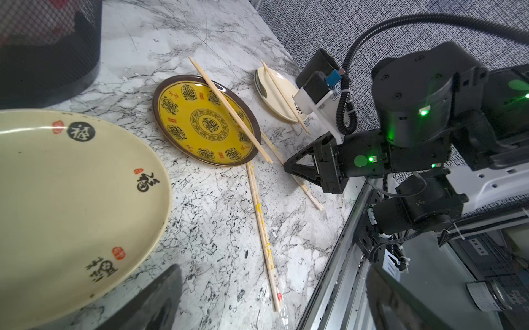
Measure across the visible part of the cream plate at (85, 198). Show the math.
True span ≈ 14.1 cm
Edge pixels: (85, 115), (85, 304)
Span in the image = 304 - 115 = 189 px
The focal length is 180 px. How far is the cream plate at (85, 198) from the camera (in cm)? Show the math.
Depth = focal length * true span / span in the image = 180 * 14.1 / 189 = 13.4 cm
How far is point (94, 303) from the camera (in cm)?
12.8
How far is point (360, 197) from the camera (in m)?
0.419
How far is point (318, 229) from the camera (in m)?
0.296
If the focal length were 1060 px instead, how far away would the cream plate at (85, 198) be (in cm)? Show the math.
Depth = focal length * true span / span in the image = 1060 * 14.1 / 189 = 79.1 cm
